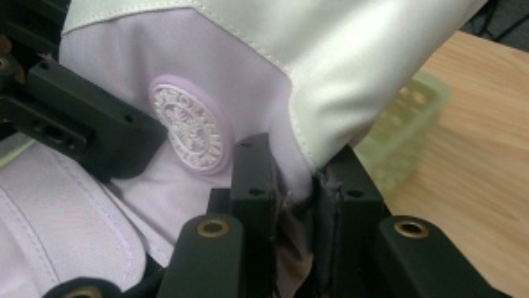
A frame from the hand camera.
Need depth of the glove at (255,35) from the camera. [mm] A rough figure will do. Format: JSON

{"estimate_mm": 88}

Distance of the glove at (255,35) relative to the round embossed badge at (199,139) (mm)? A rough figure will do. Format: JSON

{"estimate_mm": 30}

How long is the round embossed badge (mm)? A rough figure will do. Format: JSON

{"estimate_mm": 28}

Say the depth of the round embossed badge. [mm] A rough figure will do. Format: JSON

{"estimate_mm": 100}

